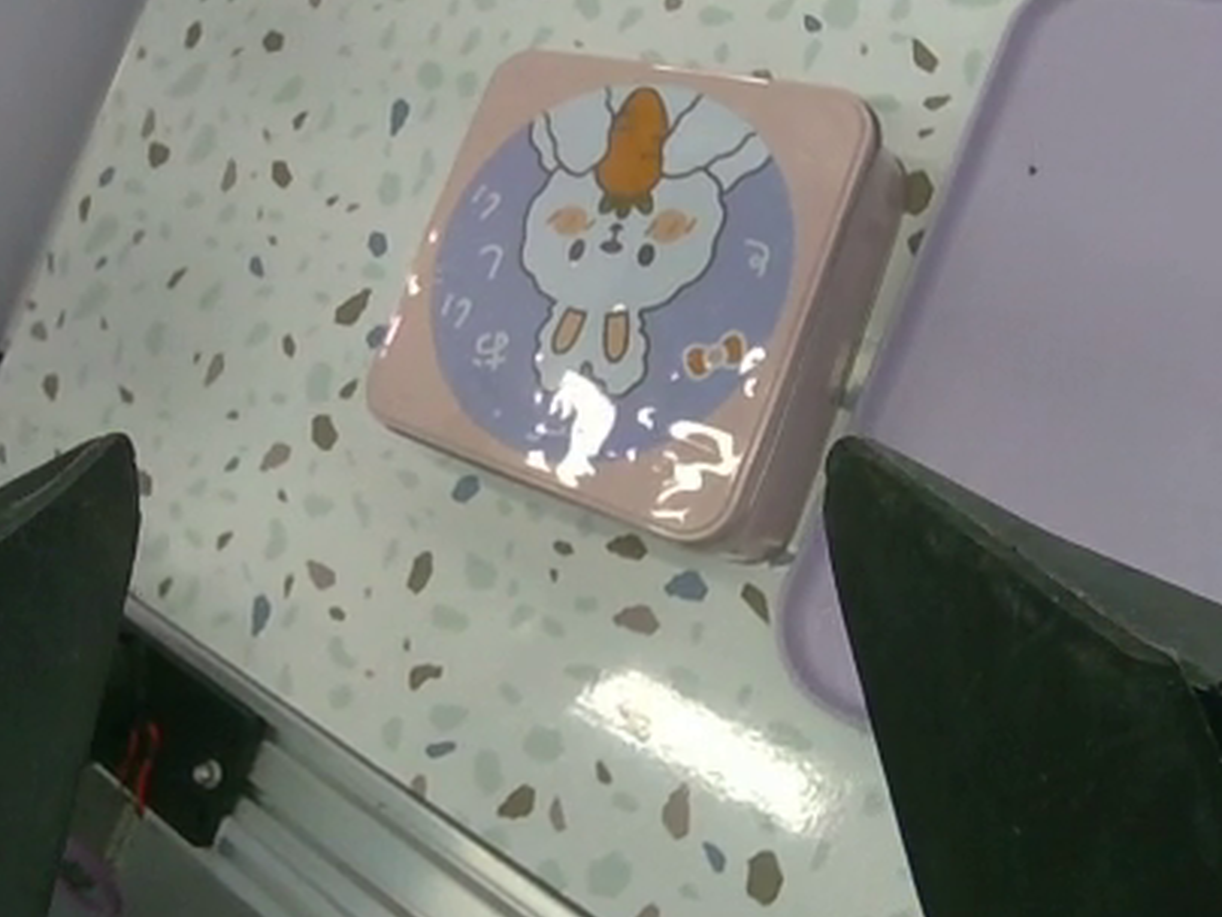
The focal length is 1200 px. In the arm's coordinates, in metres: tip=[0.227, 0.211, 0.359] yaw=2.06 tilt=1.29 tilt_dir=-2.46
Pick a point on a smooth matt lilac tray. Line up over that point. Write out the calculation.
Smooth matt lilac tray: pixel (1163, 343)
Going straight down, the gripper lands at: (1016, 655)
Gap right in the image ~ 0.065 m
Gap up in the image ~ 0.103 m
Image right, in the arm's axes = (cos(yaw), sin(yaw)) = (cos(2.06), sin(2.06)) = (-0.470, 0.883)
Image up, in the arm's axes = (-sin(yaw), cos(yaw)) = (-0.883, -0.470)
Move = gap right * image right + gap up * image up = 0.065 * (-0.470, 0.883) + 0.103 * (-0.883, -0.470) = (-0.121, 0.009) m
Target = tip + move = (0.227, 0.211) + (-0.121, 0.009) = (0.106, 0.220) m
Length of the move = sqrt((-0.121)**2 + 0.009**2) = 0.121 m
Lined up to begin with (within 0.02 m)? 0.121 >= 0.02, so no
